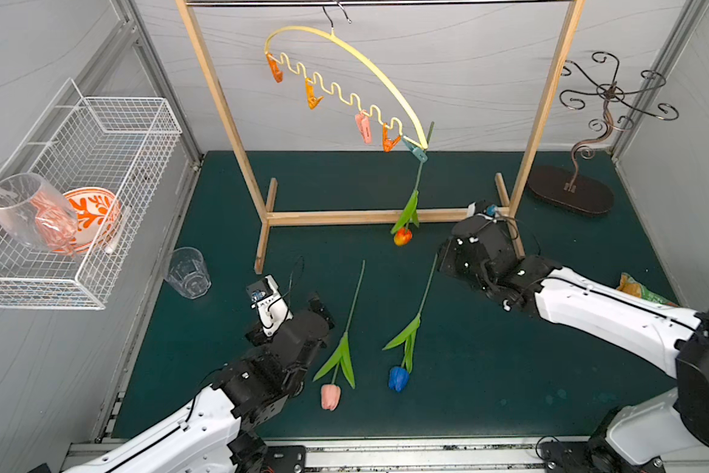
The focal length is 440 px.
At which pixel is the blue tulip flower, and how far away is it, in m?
(399, 376), 0.825 m
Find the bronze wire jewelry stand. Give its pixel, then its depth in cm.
(588, 194), 112.7 cm
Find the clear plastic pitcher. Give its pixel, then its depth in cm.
(19, 204), 49.2 cm
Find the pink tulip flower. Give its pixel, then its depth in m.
(330, 394), 0.809 m
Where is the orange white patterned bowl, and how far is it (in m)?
(96, 211), 0.690 m
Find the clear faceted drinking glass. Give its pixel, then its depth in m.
(189, 275), 0.984 m
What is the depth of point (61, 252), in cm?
59.6
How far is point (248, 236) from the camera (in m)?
1.034
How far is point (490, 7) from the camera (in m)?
0.955
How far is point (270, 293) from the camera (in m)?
0.710
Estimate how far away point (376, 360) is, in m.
0.869
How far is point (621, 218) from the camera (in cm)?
112.7
